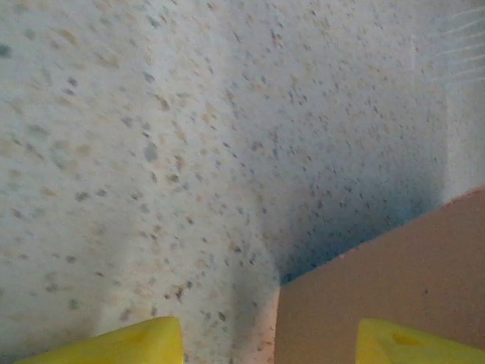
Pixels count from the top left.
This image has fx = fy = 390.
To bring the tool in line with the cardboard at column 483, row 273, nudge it right.
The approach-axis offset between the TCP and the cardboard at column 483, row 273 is 11 millimetres.
